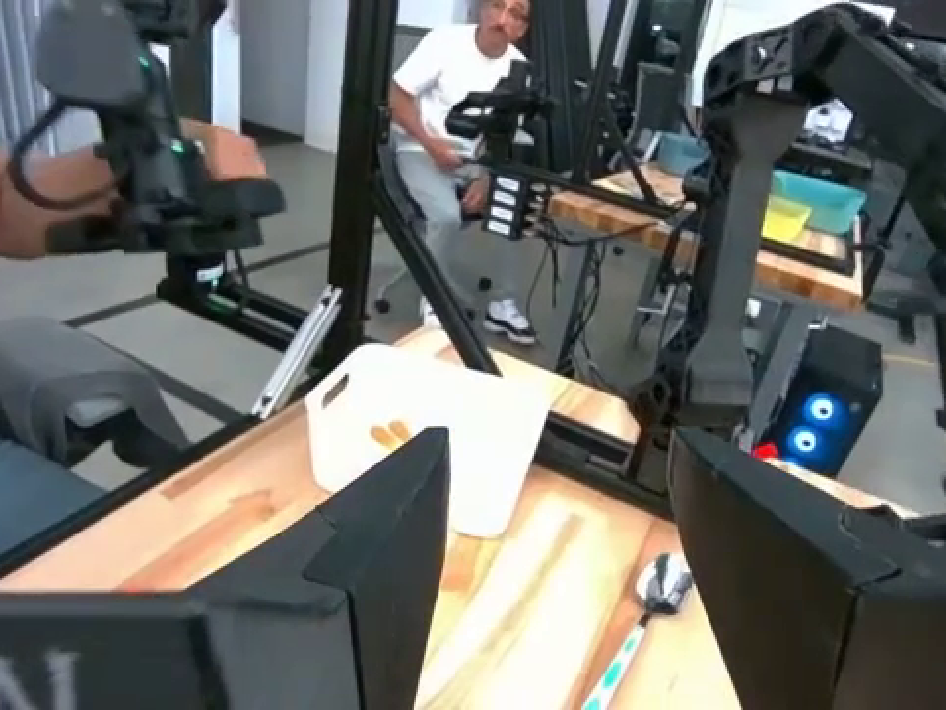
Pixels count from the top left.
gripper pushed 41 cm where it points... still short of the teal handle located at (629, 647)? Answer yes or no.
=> No
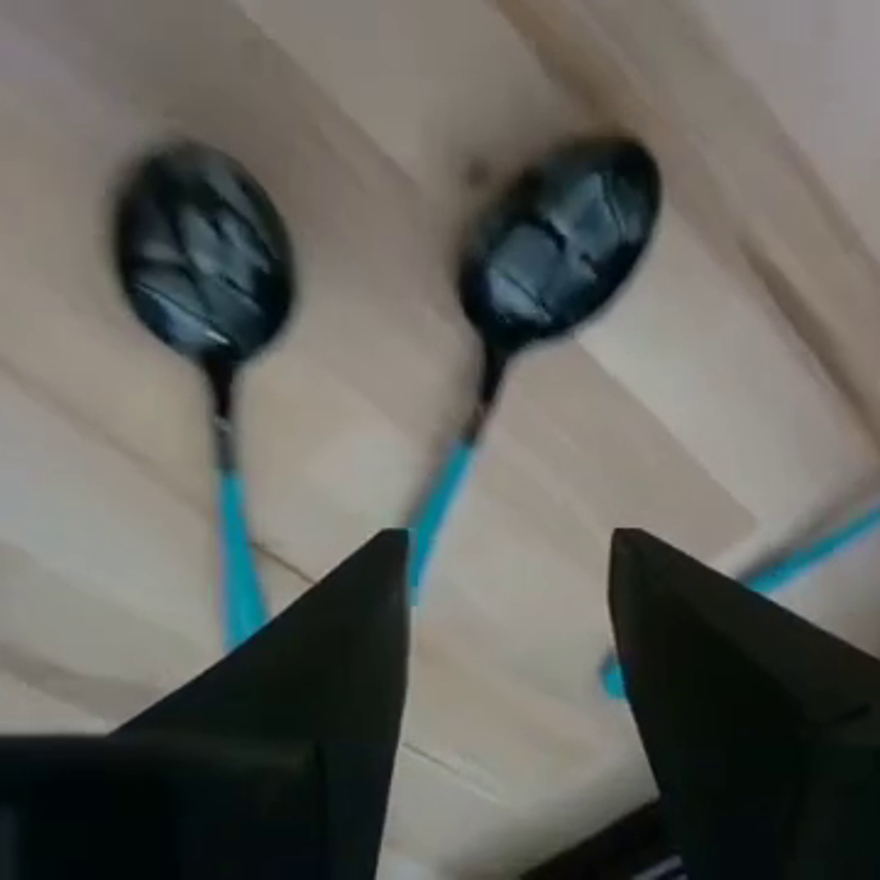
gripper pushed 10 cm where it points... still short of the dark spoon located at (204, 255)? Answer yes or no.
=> No
